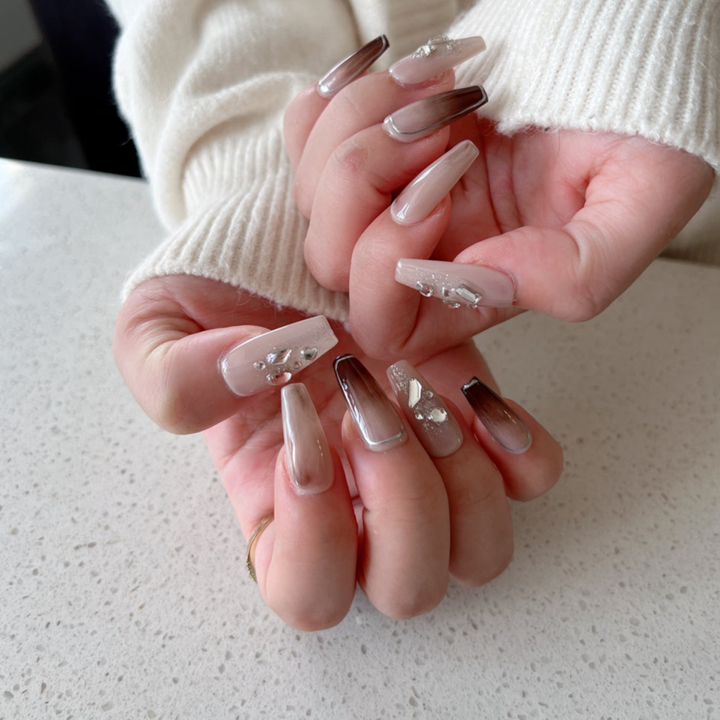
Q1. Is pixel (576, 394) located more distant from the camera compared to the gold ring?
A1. Yes

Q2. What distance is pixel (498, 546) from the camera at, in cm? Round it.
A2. 20 cm

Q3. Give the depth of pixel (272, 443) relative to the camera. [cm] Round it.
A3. 22 cm

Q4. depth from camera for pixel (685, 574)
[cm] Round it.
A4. 21 cm

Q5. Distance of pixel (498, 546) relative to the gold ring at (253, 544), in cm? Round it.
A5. 6 cm

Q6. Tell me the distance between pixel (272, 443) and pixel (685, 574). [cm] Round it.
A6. 10 cm

